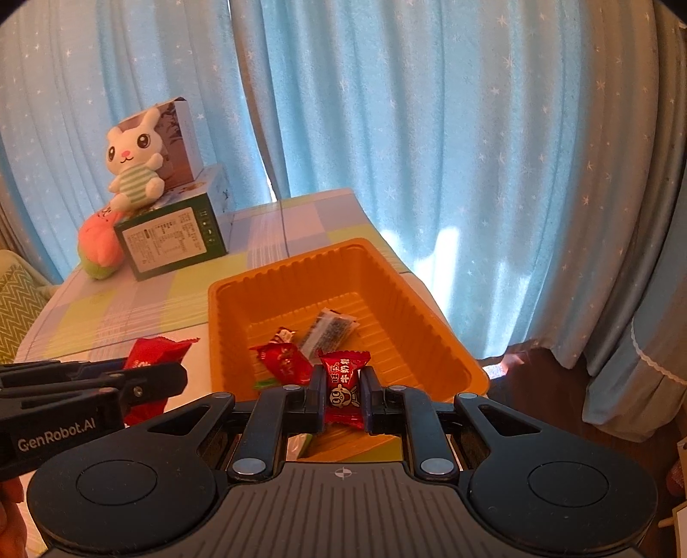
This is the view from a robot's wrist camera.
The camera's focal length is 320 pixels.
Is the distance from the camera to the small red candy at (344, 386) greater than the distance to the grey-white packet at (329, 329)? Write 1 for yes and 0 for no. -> 0
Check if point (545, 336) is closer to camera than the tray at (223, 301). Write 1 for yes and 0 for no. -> 0
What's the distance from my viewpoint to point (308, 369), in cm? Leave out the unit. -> 31.0
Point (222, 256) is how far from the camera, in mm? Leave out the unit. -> 564
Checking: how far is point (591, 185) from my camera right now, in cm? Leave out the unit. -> 70.7
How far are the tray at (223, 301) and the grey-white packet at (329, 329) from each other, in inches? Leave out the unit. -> 5.4
